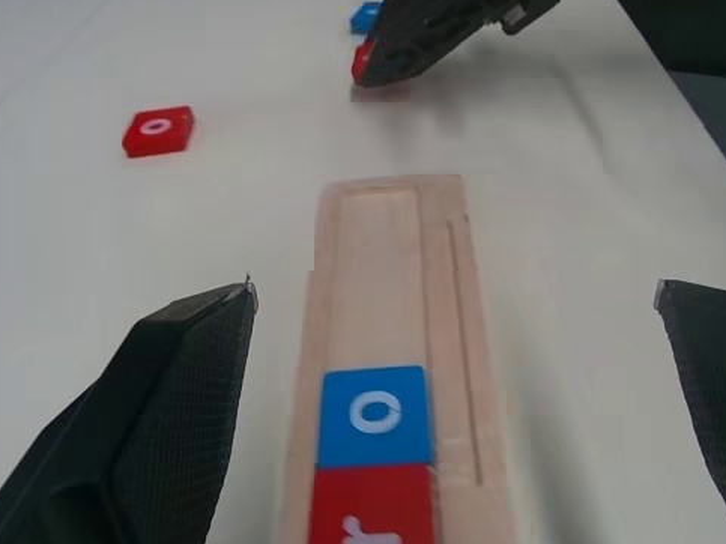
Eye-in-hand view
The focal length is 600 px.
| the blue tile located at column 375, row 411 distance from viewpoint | 17 centimeters |
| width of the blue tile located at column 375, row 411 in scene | 3 centimeters |
